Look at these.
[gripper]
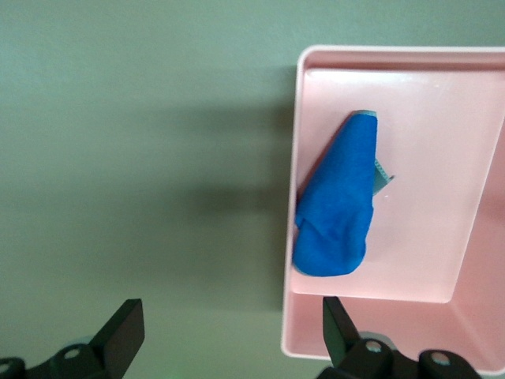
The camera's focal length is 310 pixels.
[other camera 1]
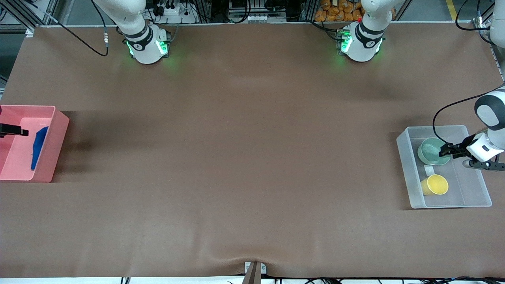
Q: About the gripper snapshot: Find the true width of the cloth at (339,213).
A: 0.075m
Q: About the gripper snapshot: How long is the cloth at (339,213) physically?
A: 0.202m
